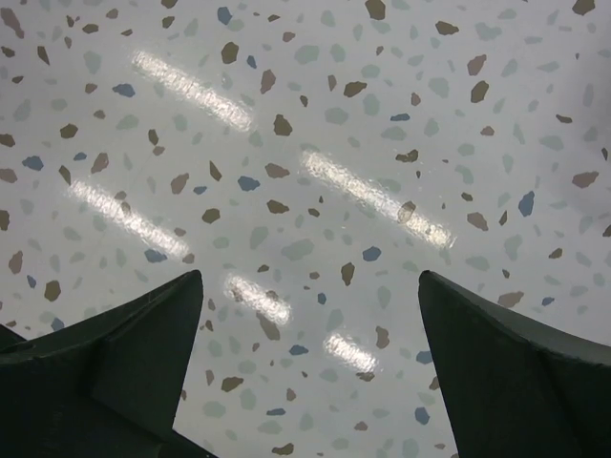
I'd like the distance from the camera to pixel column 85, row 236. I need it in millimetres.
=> 325 mm.
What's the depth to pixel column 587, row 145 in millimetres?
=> 314 mm.
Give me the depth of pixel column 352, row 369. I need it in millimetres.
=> 322 mm.
